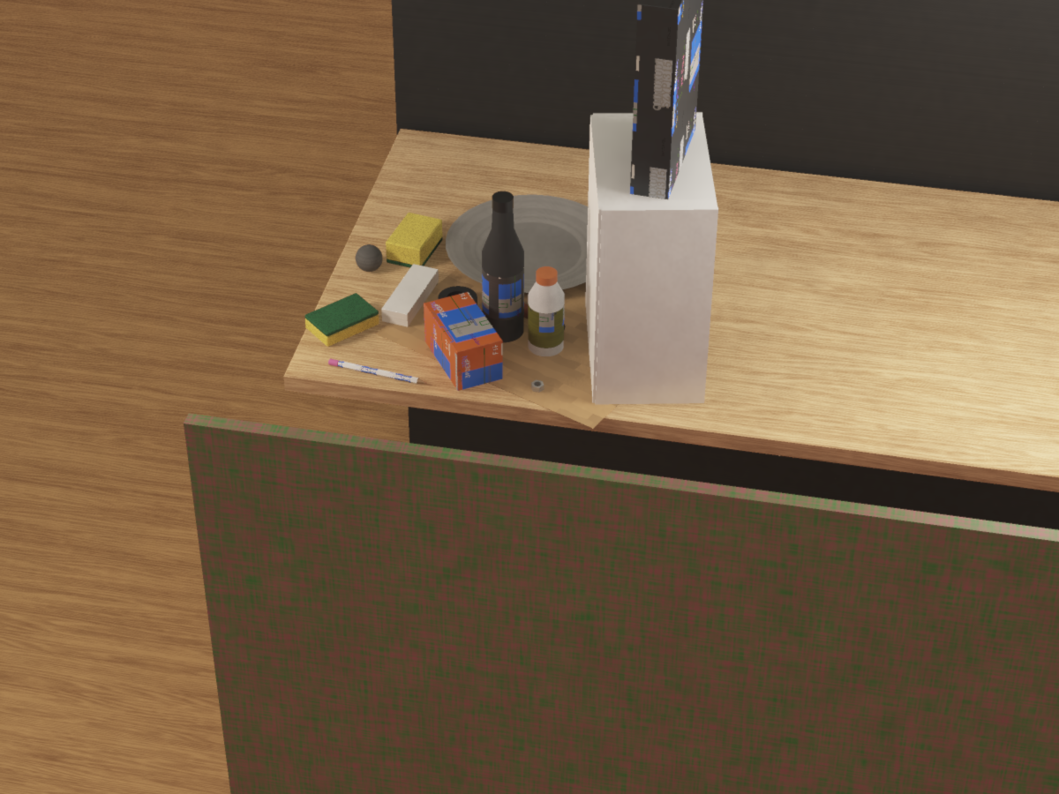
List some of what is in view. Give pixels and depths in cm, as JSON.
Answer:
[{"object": "ball", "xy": [369, 258], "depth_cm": 314.8}]

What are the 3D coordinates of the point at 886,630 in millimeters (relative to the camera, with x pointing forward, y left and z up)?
(2573, -436, -285)

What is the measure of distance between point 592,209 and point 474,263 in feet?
1.125

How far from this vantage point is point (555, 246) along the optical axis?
322.2 cm

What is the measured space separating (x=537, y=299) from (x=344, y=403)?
1210mm

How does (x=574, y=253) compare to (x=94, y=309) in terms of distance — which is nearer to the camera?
(x=574, y=253)

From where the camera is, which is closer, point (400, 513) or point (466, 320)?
point (400, 513)

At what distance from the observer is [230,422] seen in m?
2.595

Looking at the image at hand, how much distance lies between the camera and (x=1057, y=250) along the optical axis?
3.228 metres

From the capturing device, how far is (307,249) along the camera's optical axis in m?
4.511

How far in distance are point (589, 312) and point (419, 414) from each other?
96.6 cm

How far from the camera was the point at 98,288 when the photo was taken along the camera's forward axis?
439.7 cm

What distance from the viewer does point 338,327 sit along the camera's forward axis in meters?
3.027

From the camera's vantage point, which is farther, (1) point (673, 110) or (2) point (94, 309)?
(2) point (94, 309)

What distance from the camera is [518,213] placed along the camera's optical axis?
3.282 meters

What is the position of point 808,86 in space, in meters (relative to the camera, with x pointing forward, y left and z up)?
(3.312, -0.439, 0.489)

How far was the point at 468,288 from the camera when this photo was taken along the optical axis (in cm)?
311.0

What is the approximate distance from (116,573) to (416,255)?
0.953 meters
